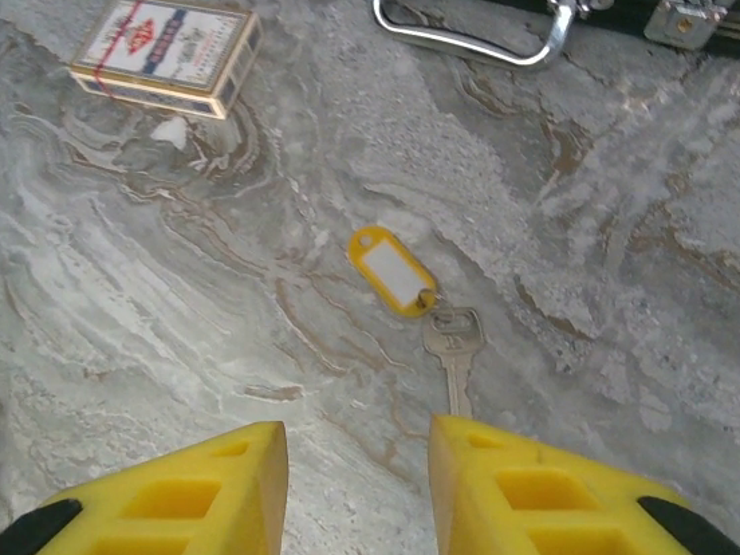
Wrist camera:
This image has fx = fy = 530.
### Is the yellow tag at [392, 270] thinner than 2 in in width?
Yes.

### What camera-frame translation would place the yellow tag at [392, 270] exactly where the silvery key at [455, 350] is (left/right, up/down, forward/back)? Measure in inches.
right 1.0, down 1.3, back 0.6

